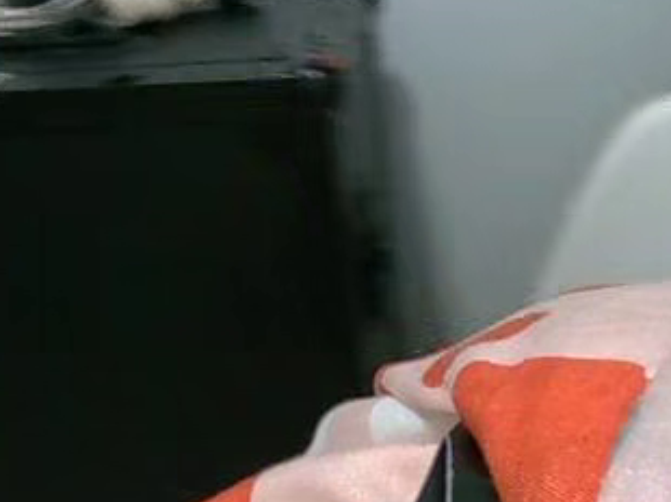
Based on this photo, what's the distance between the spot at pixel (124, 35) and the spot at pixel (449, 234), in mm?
About 432mm
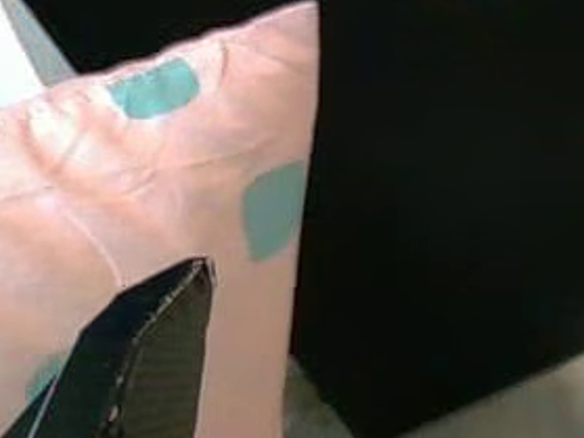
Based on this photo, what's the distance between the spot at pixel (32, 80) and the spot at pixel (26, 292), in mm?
About 211mm
